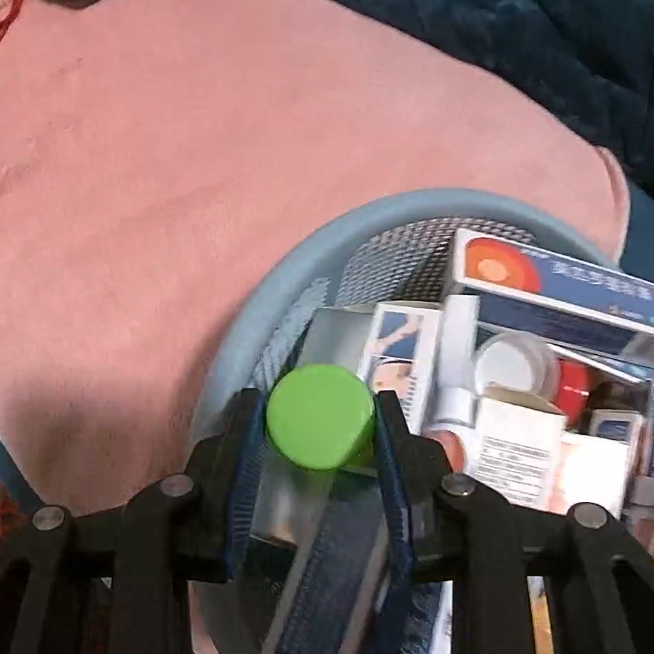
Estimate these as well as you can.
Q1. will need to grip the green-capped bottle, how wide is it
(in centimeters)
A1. 2.6 cm

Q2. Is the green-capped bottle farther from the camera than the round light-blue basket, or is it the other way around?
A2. the round light-blue basket

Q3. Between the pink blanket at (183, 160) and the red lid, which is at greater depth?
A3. the pink blanket

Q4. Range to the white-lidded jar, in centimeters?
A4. 16.5 cm

